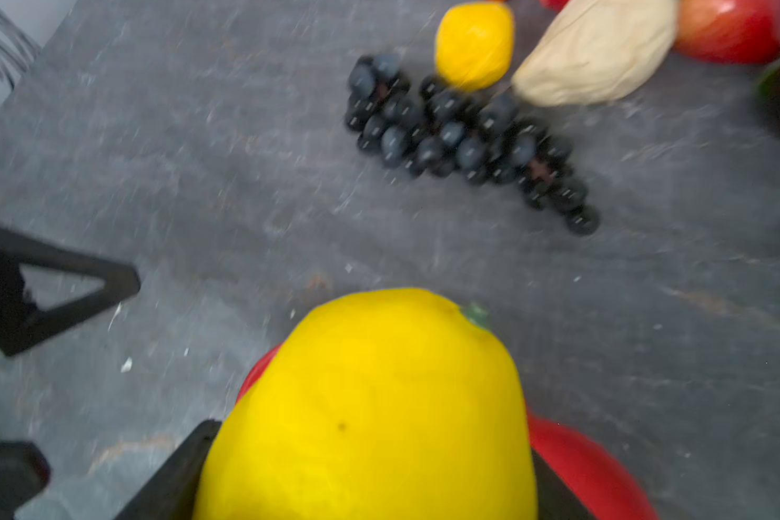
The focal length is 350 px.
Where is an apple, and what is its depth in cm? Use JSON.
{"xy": [740, 0], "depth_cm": 20.4}
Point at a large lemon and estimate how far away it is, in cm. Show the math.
Location: (477, 27)
Endpoints: (435, 46), (513, 46)
Apparent span = 513 - 435 = 78 px
True span ≈ 5.2 cm
Depth = focal length * true span / apparent span = 350 * 5.2 / 78 = 23.3 cm
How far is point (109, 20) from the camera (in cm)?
42.7
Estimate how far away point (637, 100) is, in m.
0.245
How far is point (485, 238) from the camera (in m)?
0.246
